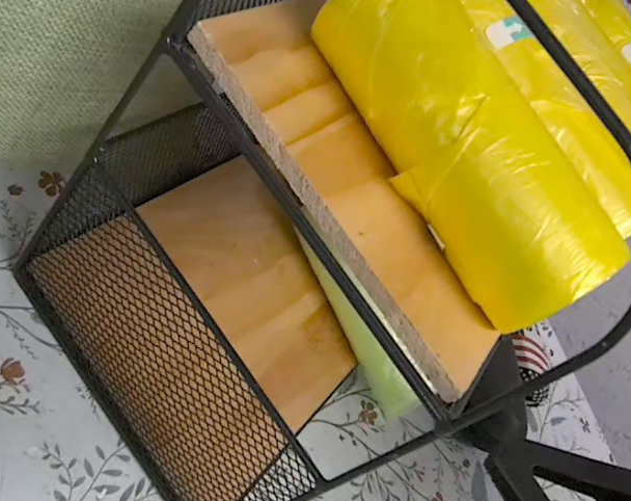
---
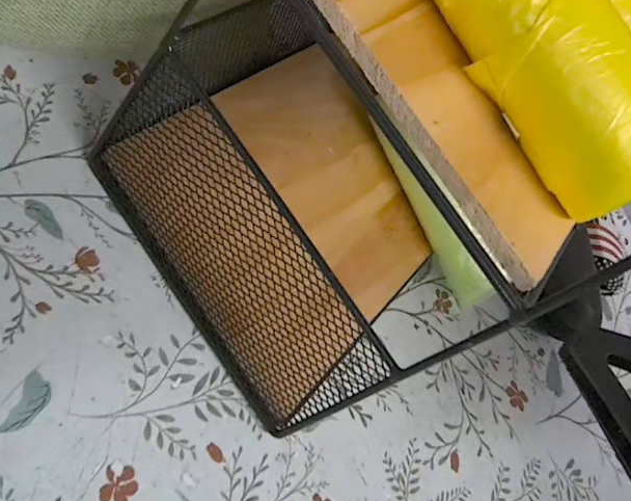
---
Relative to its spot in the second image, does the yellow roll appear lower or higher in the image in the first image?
Lower

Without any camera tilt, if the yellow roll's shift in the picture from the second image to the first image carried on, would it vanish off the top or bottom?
Bottom

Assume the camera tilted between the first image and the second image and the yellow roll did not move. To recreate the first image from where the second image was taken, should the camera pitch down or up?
Up

